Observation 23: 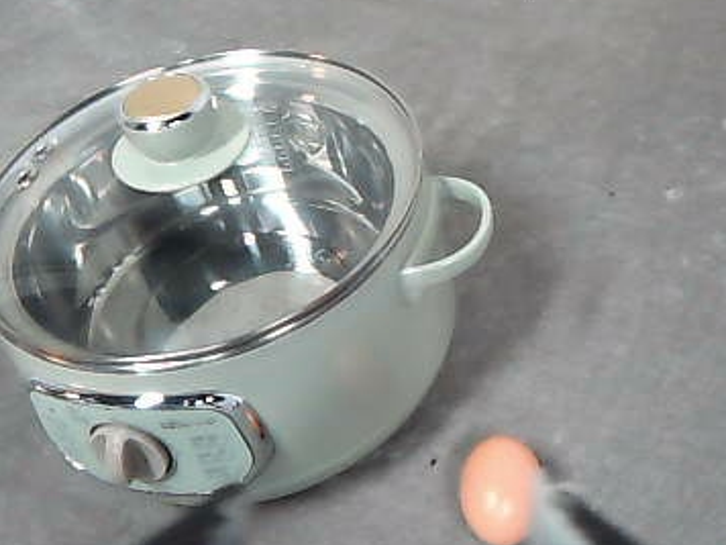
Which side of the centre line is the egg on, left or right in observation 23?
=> right
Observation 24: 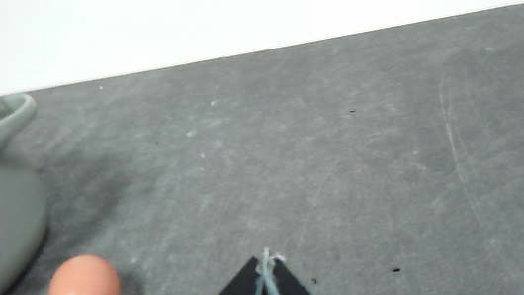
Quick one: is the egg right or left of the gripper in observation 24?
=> left
